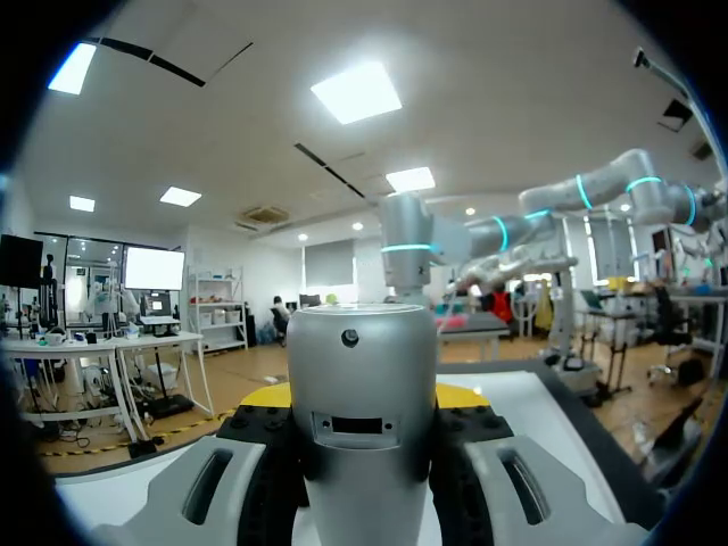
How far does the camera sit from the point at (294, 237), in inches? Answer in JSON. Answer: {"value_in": 207.5}
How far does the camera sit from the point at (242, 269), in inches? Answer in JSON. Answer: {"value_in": 182.6}
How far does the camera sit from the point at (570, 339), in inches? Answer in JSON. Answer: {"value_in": 63.7}
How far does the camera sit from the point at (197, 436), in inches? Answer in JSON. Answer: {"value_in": 45.9}
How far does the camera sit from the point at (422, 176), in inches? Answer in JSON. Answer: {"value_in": 122.6}
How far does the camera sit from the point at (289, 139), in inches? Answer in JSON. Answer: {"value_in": 82.3}
